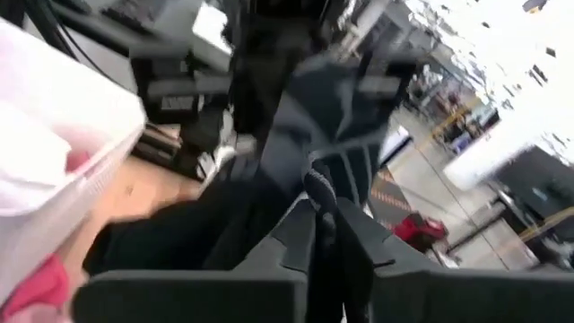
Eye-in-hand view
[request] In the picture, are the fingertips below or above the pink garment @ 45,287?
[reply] Above
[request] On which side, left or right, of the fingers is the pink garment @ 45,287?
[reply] Left
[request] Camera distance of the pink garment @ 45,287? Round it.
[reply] ~37 centimeters
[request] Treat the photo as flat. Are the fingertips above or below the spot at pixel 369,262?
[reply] Above
